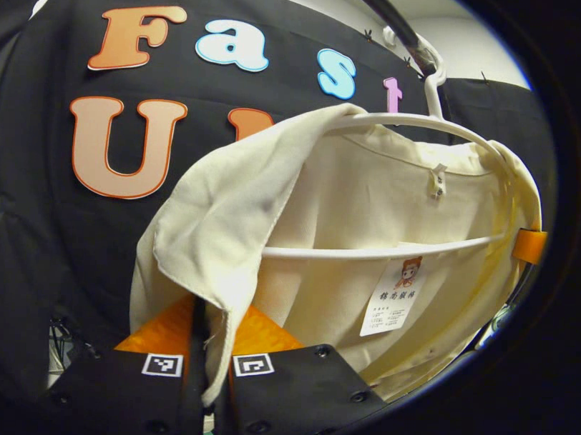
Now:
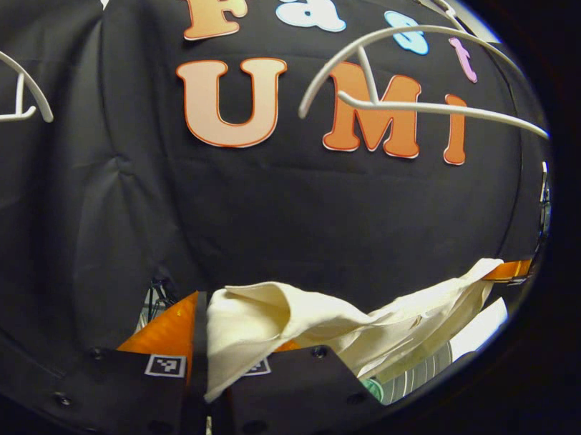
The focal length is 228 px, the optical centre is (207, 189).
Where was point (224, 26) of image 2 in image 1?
[133, 57]
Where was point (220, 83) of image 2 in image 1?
[113, 126]
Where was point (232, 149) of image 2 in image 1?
[118, 200]
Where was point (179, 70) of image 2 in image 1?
[74, 105]
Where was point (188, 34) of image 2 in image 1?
[93, 63]
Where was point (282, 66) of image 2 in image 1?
[182, 111]
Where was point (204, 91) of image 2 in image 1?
[94, 132]
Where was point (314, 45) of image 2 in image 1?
[225, 87]
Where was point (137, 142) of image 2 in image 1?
[24, 180]
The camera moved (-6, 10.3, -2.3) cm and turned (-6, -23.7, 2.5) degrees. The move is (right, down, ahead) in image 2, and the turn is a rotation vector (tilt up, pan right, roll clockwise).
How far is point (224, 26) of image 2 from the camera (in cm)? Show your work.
Same point in image 1: (133, 57)
Lens distortion: too large to triangulate
Estimated depth ≈ 51.8 cm
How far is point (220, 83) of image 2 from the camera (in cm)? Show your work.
Same point in image 1: (113, 126)
Lens distortion: too large to triangulate
Estimated depth ≈ 58.2 cm
